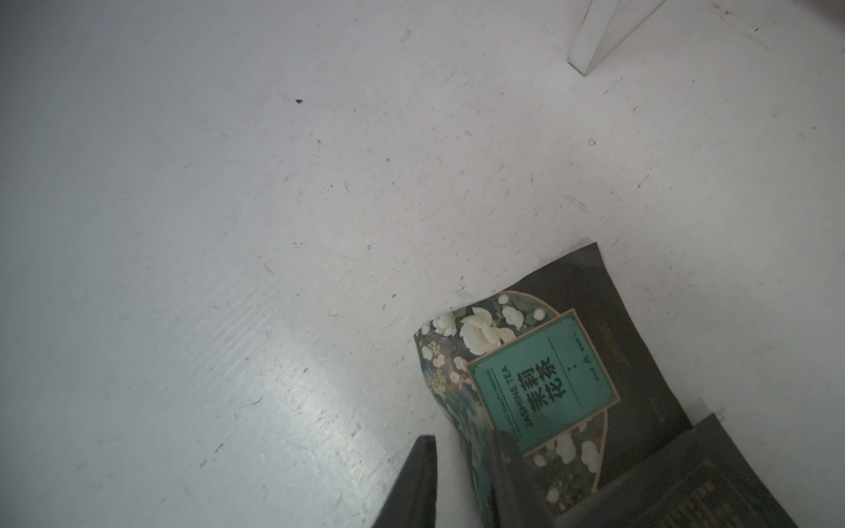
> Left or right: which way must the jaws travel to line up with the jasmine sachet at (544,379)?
Right.
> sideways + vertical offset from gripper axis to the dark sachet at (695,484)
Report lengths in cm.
Right by 9.2 cm / down by 2.5 cm.
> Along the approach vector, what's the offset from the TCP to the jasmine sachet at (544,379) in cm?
2.6 cm.
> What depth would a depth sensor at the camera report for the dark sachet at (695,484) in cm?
10.9 cm.
